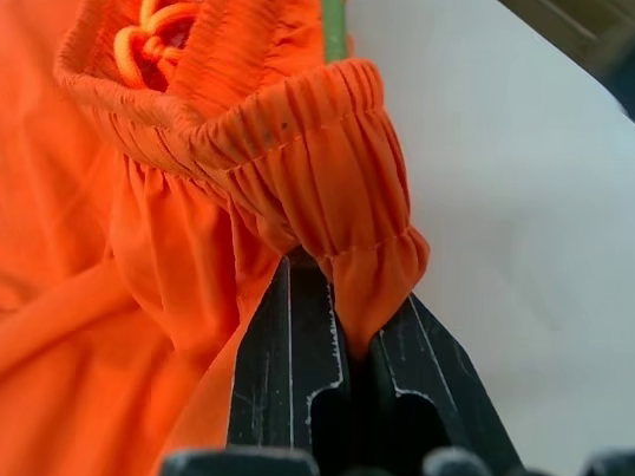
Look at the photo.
I'd like the distance from the camera to pixel [416, 241].
Answer:
Roughly 0.066 m.
At what distance from the camera does pixel [385, 396] appear?
Answer:
Roughly 0.060 m.
Pixel [476, 385]: less than 0.034 m from camera?
Answer:
No.
Is it more than 0.1 m from the camera to pixel [341, 203]?
Answer:
No.
Camera-to-pixel [400, 323] range?
Answer:
Roughly 0.064 m.
At what distance from the camera does pixel [321, 245] appear?
Answer:
Roughly 0.065 m.
How far off is pixel [190, 79] from whoever took this picture?
Answer:
Roughly 0.114 m.
